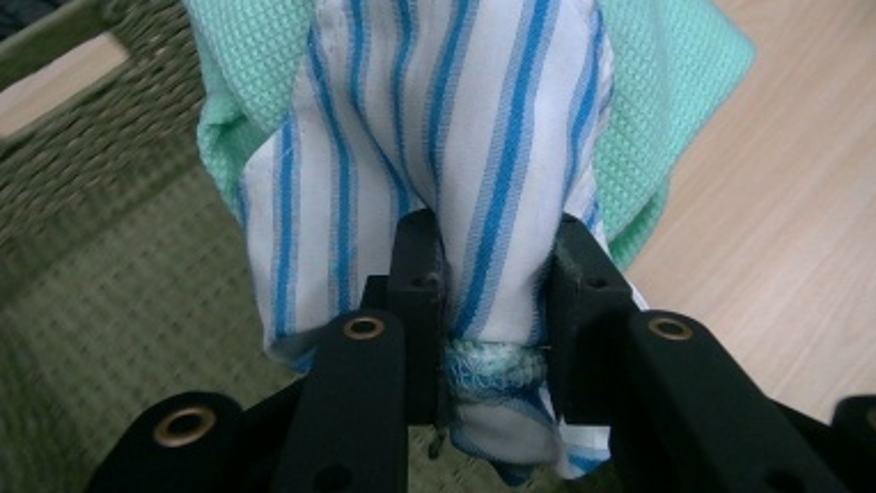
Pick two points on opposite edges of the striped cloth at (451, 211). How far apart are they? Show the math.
Actual size ≈ 7.6 cm
Opposite edges: (241, 209), (599, 214)
Size in pixels = √((599 − 241)² + (214 − 209)²) = 358 px
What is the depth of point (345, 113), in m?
0.101
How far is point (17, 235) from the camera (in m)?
0.321
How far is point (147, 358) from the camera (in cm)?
30.0
